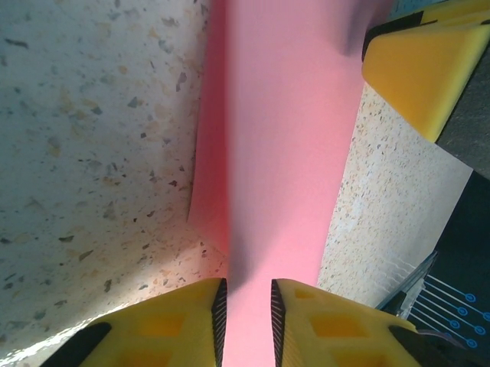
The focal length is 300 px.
<question>gripper-frame offset to the pink sheet seen at (283, 84), in millimeters? Reply in plain English.</question>
<answer>To touch the pink sheet seen at (283, 84), the robot must shift its gripper 11 millimeters right, 57 millimeters up and 39 millimeters forward.</answer>
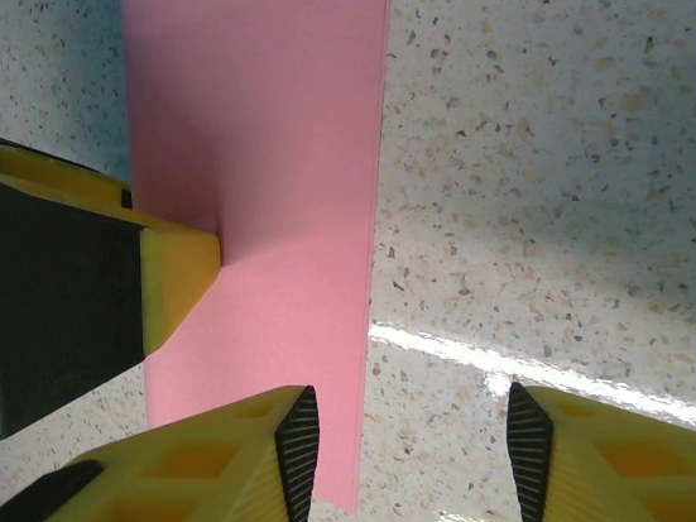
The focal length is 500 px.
<question>gripper-frame offset to the pink paper seen at (257, 15), in millimeters? Reply in plain English.</question>
<answer>To touch the pink paper seen at (257, 15), the robot must shift its gripper 48 millimeters left, 63 millimeters up and 97 millimeters forward.</answer>
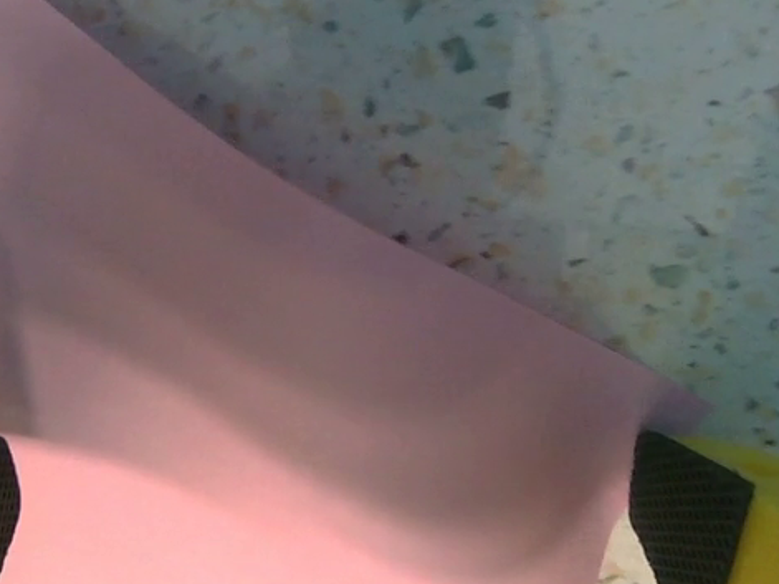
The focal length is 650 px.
<question>gripper-frame offset to the pink sheet seen at (27, 253), in millimeters? Reply in plain English.</question>
<answer>To touch the pink sheet seen at (27, 253), the robot must shift its gripper 44 millimeters left, 27 millimeters up and 15 millimeters forward.</answer>
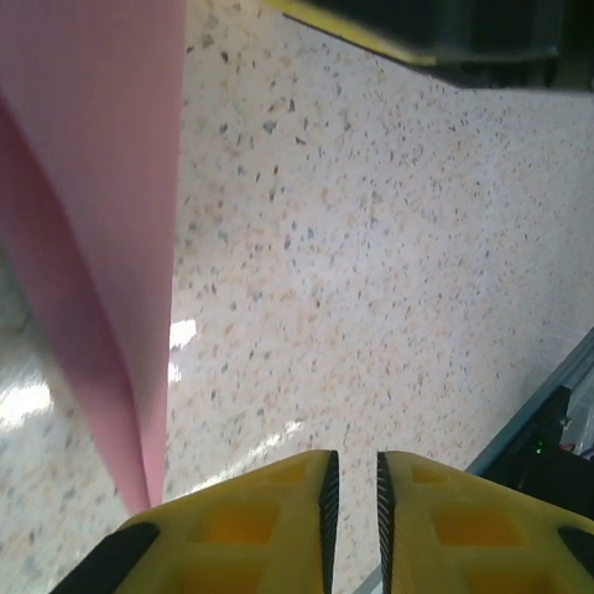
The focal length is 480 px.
<question>gripper-frame offset to the pink paper seen at (69, 86), in millimeters? Reply in plain English.</question>
<answer>To touch the pink paper seen at (69, 86), the robot must shift its gripper 57 millimeters left, 67 millimeters up and 34 millimeters forward.</answer>
